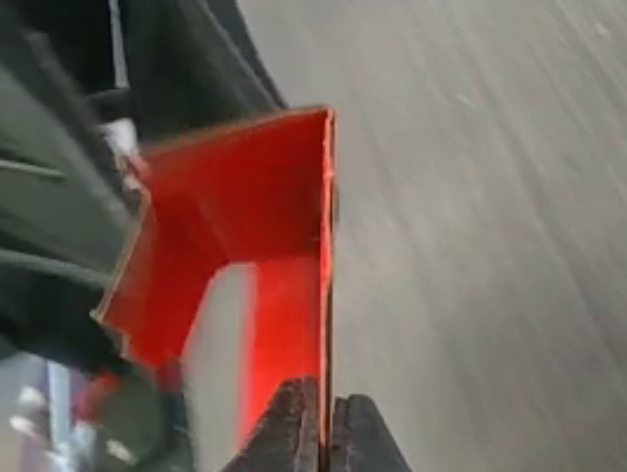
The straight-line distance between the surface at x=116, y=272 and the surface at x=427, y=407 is 225 mm.
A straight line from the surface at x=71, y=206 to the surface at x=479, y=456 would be 220 mm long.
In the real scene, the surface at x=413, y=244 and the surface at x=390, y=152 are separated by 59 mm, point to point.
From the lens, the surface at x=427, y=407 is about 388 mm away.
